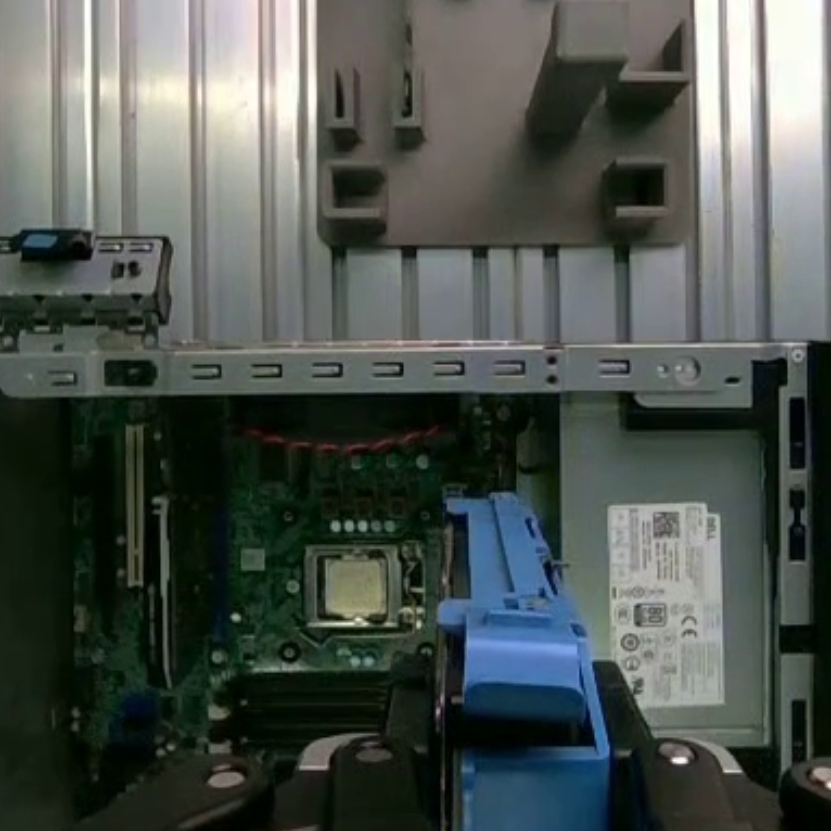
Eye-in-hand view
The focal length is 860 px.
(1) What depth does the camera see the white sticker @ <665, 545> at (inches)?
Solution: Close to 12.8 inches.
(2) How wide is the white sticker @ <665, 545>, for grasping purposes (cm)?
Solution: Around 4.2 centimeters, I'd say.
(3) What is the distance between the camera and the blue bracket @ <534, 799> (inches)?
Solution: 4.6 inches, roughly.
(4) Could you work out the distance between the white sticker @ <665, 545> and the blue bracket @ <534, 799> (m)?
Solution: It's about 0.218 meters.
